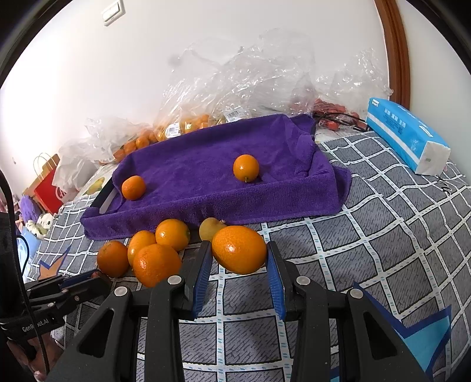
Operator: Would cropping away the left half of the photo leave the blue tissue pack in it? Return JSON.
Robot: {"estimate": "yes"}
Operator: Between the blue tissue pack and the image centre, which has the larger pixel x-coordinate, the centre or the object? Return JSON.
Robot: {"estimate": "the object"}
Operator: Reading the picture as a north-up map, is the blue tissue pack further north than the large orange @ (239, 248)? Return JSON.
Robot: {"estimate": "yes"}
